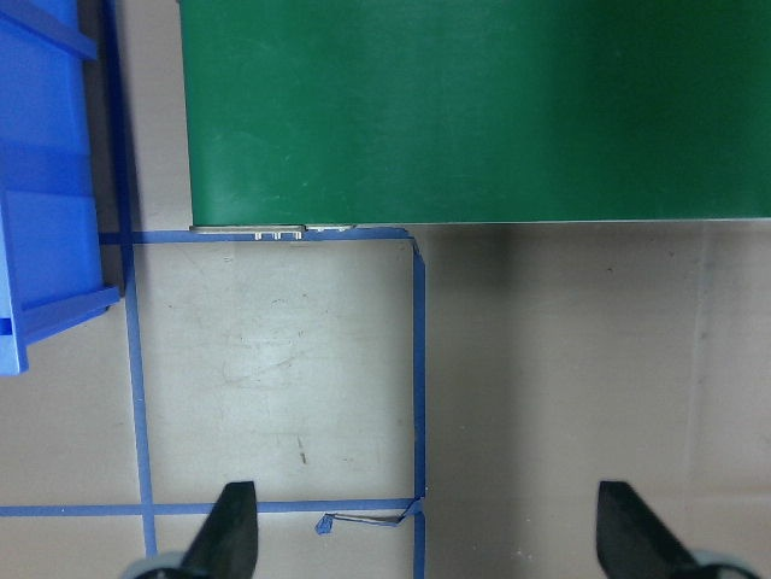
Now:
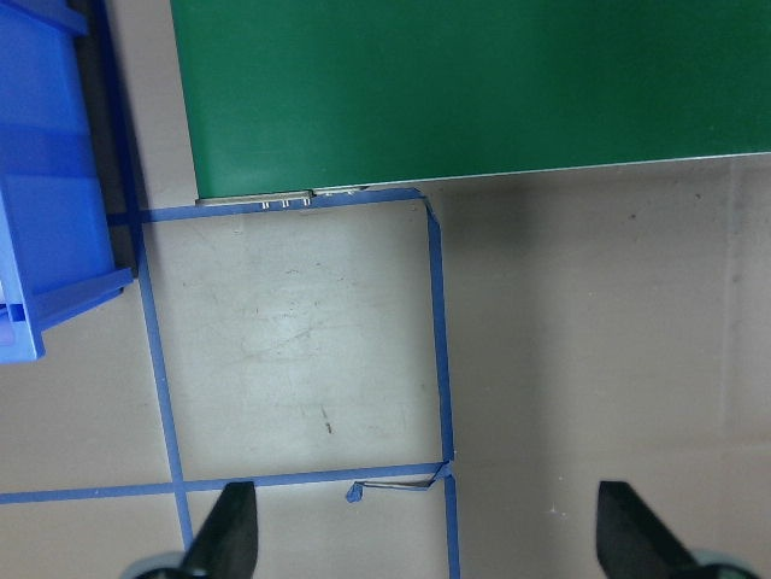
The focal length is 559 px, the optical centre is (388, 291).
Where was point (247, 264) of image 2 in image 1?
[234, 291]
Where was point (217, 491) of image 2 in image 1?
[186, 514]
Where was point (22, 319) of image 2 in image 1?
[9, 333]
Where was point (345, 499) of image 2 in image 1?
[314, 531]
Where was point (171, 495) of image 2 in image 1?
[139, 517]
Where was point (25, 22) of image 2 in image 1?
[38, 45]
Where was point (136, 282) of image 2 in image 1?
[122, 302]
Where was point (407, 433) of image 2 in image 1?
[381, 467]
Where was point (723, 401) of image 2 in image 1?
[688, 452]
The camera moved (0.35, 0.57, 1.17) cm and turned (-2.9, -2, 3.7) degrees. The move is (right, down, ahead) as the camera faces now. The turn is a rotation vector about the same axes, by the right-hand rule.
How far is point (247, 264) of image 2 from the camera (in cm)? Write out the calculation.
Same point in image 1: (234, 291)
Lens distortion: small
Corrected for the turn = (234, 291) rotated by (2.9, 2, -3.7) degrees = (254, 272)
Parallax in y = 272 - 264 = 8 px, too small to triangulate
Depth by eye ≈ 45.5 cm
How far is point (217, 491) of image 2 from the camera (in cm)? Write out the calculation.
Same point in image 1: (186, 514)
Lens distortion: small
Corrected for the turn = (186, 514) rotated by (2.9, 2, -3.7) degrees = (225, 491)
Parallax in x = 225 - 217 = 8 px, too small to triangulate
Depth by eye ≈ 49.6 cm
